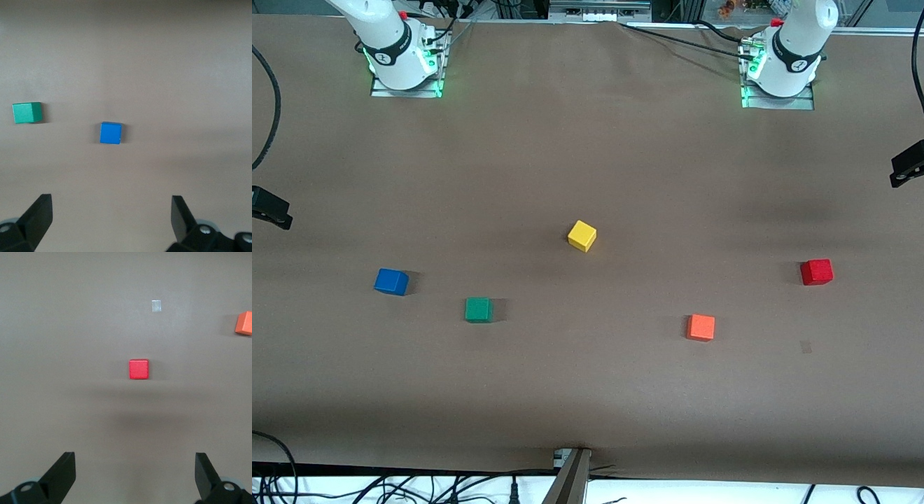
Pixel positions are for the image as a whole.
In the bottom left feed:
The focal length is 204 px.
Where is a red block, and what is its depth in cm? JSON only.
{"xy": [139, 369], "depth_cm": 52.5}
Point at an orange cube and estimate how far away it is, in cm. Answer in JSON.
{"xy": [250, 322], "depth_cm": 50.4}
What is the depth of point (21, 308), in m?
0.554
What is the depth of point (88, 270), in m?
0.533
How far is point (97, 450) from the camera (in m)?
0.621
